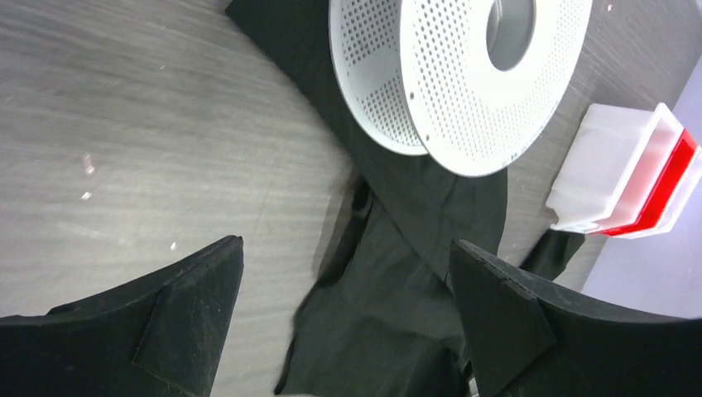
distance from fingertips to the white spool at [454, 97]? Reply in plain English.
Something like 4.8 inches.
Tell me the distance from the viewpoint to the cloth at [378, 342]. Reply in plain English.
14.3 inches, roughly.
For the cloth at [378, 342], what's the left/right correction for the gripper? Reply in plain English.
About 1.2 inches to the right, I think.
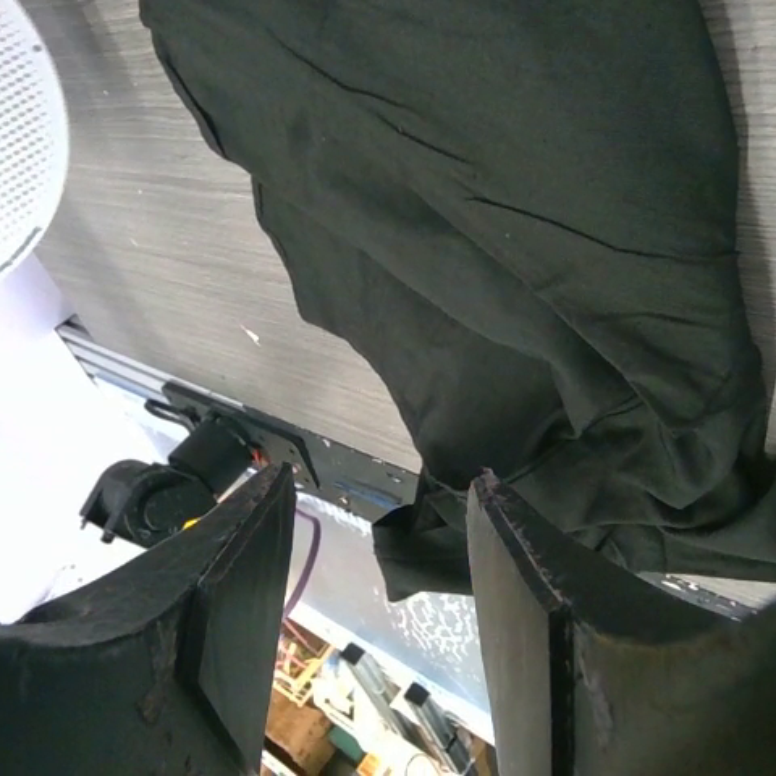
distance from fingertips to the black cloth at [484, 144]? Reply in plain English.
Something like 5.9 inches.
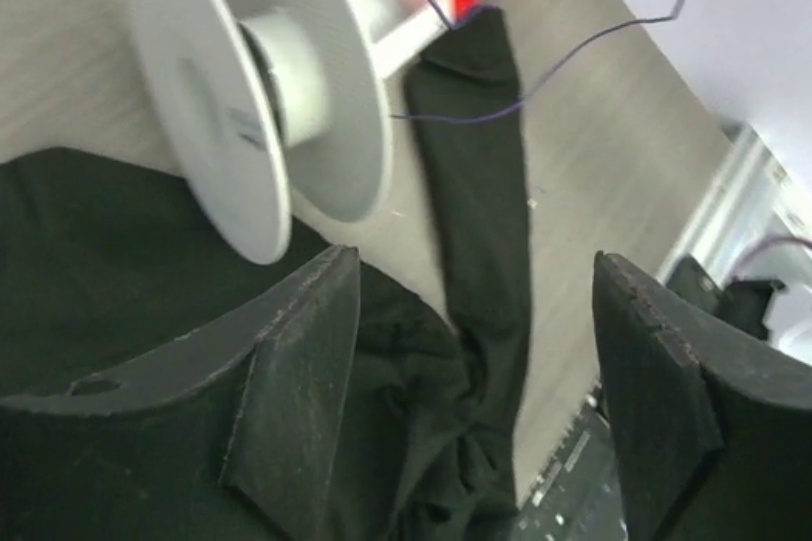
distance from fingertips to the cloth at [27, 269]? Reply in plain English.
Something like 14.6 inches.
